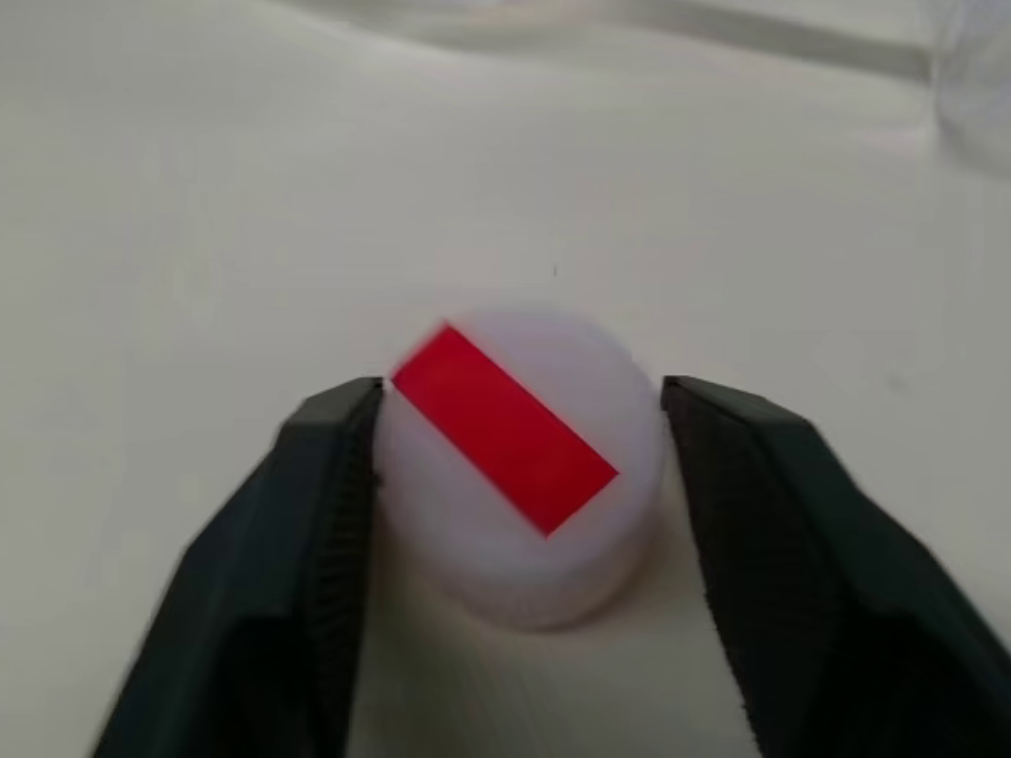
Input: The red-and-white cap at pixel x=514, y=457 width? Reply in plain English.
Output: 3.5 centimeters, roughly.
